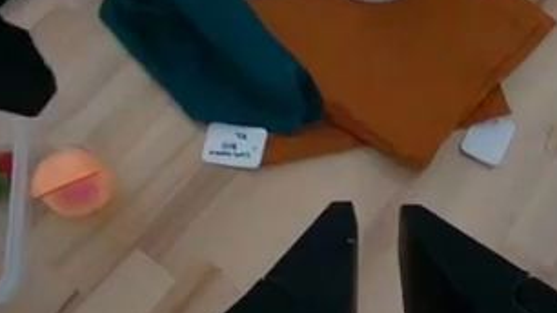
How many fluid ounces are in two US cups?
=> There are 16 US fluid ounces in two US cups.
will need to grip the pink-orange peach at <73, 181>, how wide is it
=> 2.2 inches.
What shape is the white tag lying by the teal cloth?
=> It is roughly rectangular with rounded corners.
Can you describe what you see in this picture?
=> I see folded teal and orange-brown fabric with white tags on a light wooden surface, a round peach-coloured object and the edge of a clear container on the left, and my dark gripper fingers at the bottom.
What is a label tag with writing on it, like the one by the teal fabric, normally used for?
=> It is normally used to give information about the item it belongs to, such as its name or size.
